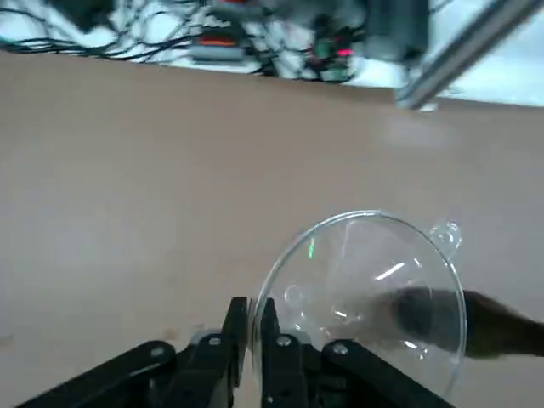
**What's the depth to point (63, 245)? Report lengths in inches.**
Around 19.6 in.

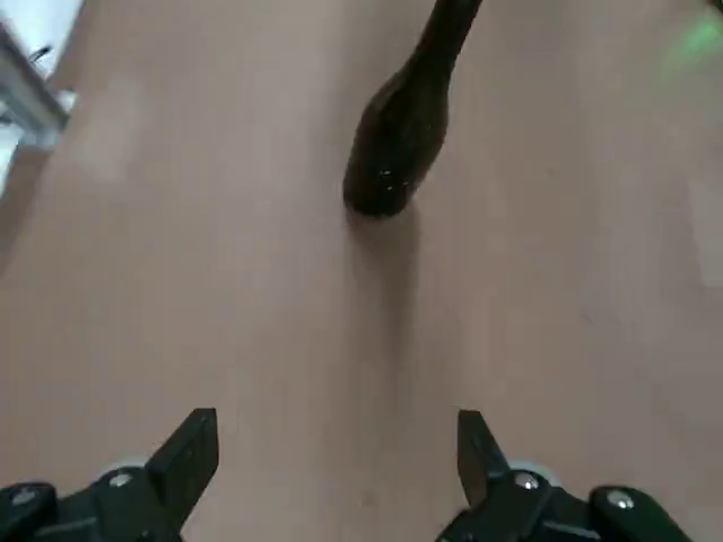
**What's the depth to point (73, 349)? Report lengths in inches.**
Around 17.3 in.

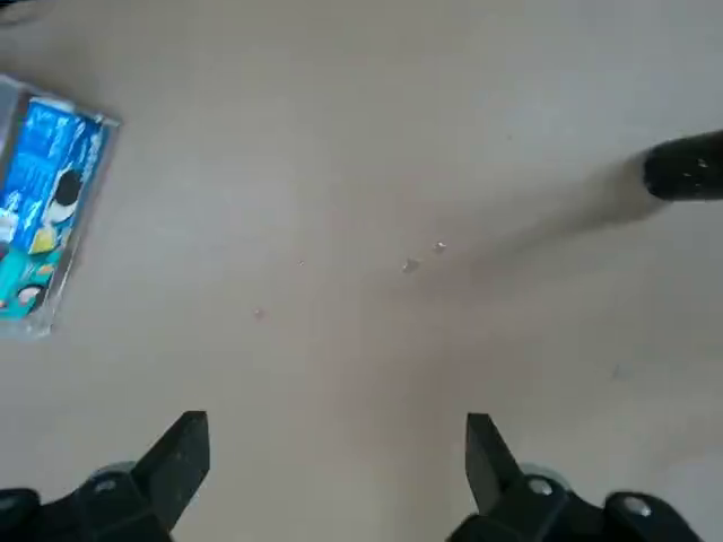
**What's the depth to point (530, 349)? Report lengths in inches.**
Around 25.9 in.

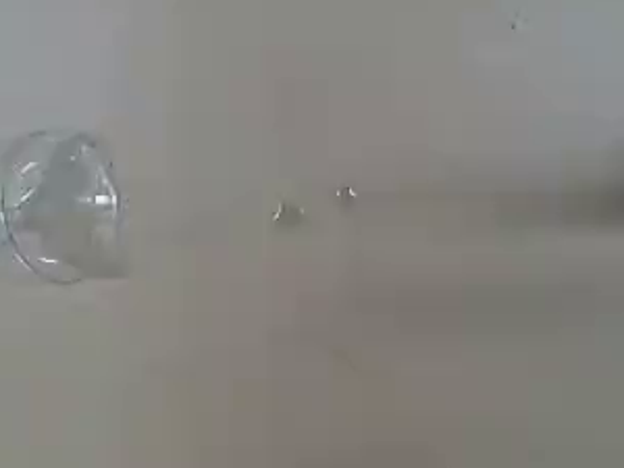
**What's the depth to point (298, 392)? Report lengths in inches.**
Around 25.9 in.

